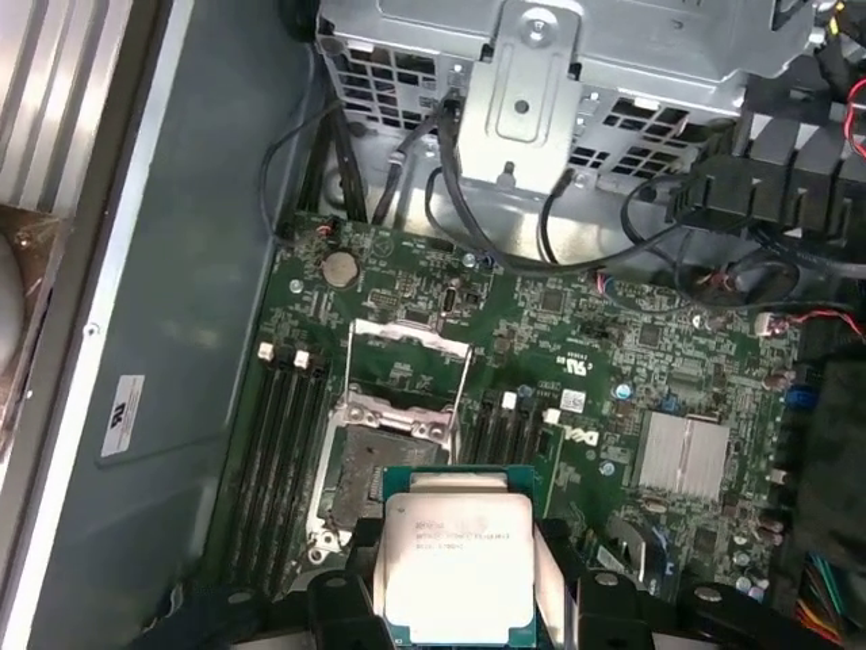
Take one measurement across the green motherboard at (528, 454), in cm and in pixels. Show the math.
True span ≈ 30.2 cm
Endpoints: (240, 394), (765, 504)
Span in pixels = √((765 - 240)² + (504 - 394)²) = 536 px
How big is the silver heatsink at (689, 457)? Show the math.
True span ≈ 4.6 cm
Endpoints: (642, 448), (725, 464)
Span in pixels = √((725 - 642)² + (464 - 448)²) = 85 px
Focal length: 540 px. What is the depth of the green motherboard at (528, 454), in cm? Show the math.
Depth = focal length · true span / span in pixels = 540 · 30.2 / 536 = 30.4 cm
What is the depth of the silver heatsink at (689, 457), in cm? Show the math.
Depth = focal length · true span / span in pixels = 540 · 4.6 / 85 = 29.2 cm
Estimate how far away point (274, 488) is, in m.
0.299
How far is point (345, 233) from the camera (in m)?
0.313
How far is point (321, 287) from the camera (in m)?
0.311
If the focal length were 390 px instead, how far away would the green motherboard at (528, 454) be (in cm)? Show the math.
Depth = focal length · true span / span in pixels = 390 · 30.2 / 536 = 22.0 cm
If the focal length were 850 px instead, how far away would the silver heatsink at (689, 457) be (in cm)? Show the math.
Depth = focal length · true span / span in pixels = 850 · 4.6 / 85 = 46.0 cm
